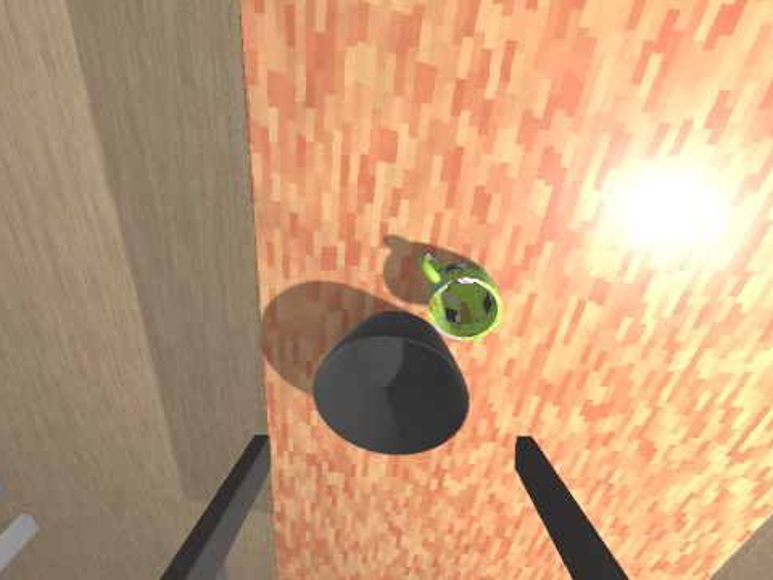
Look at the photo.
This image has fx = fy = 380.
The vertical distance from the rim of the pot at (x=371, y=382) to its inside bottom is 0.08 meters.
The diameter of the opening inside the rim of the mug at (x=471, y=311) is 0.06 meters.
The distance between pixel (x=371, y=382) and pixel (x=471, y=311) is 0.17 meters.
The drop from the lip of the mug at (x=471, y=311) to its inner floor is 0.06 meters.
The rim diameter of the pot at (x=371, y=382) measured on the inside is 0.16 meters.
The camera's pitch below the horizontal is 62°.
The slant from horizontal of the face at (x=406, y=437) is 77°.
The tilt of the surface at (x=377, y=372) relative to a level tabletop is 0°.
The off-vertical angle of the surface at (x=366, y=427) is 14°.
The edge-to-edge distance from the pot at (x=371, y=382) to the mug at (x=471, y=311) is 0.01 meters.
